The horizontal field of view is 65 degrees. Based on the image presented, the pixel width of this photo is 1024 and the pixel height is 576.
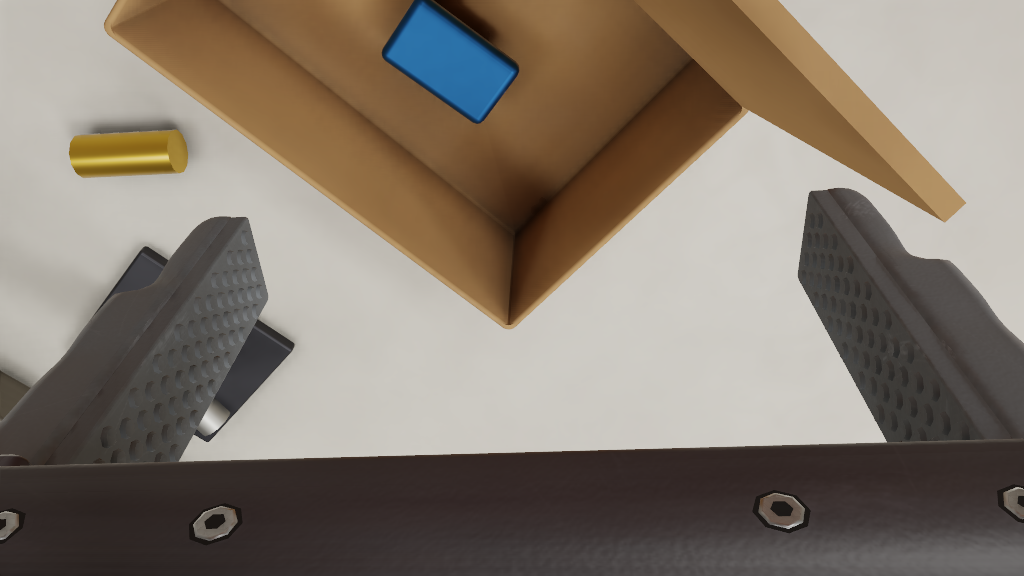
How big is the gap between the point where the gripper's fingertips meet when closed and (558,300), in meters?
0.291

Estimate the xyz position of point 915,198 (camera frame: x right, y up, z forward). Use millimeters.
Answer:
(92, 20, 182)

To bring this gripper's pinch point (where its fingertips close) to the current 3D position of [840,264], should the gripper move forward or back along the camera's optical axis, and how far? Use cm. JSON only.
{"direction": "back", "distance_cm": 2.6}

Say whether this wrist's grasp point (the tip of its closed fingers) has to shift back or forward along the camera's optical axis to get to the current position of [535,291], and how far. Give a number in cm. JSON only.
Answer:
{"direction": "forward", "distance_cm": 19.1}

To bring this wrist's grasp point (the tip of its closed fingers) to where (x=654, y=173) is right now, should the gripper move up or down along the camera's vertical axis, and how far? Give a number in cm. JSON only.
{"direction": "up", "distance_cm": 3.9}

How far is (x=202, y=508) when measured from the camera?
74 millimetres

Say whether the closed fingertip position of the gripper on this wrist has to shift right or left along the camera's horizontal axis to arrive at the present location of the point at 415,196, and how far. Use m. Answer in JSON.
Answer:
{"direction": "left", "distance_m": 0.048}

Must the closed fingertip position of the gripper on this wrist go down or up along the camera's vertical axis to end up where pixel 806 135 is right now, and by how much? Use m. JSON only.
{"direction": "up", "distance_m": 0.036}

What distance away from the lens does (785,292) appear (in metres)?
0.446

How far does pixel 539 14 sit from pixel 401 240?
125mm

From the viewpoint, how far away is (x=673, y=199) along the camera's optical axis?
418mm

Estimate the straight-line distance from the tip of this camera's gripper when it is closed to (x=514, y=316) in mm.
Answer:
194

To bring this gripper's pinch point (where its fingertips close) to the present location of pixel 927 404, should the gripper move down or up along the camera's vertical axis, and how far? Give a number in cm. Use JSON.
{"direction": "down", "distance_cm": 2.4}

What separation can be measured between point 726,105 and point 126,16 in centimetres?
23.2

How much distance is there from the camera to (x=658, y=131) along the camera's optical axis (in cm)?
35.4

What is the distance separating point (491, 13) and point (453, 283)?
12.8 centimetres

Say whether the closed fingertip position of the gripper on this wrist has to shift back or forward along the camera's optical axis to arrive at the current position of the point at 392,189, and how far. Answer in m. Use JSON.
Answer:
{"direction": "forward", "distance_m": 0.201}

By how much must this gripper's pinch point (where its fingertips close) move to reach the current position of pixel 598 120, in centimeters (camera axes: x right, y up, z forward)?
(4.0, 7.4, 23.0)

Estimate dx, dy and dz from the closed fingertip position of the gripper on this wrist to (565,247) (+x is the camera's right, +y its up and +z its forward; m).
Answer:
(0.021, 0.010, 0.194)

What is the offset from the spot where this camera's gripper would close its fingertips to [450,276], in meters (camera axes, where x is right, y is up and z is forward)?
(-0.030, -0.004, 0.184)
